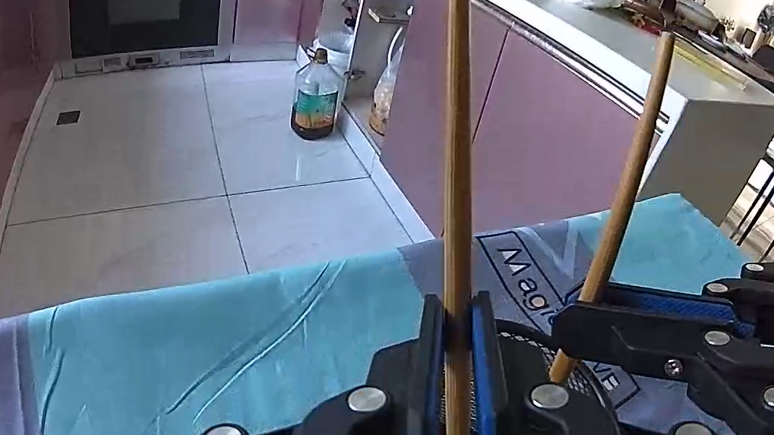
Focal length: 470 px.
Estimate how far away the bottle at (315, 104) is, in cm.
172.8
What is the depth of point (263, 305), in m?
0.28
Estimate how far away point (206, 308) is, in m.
0.26
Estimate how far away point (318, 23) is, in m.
1.95
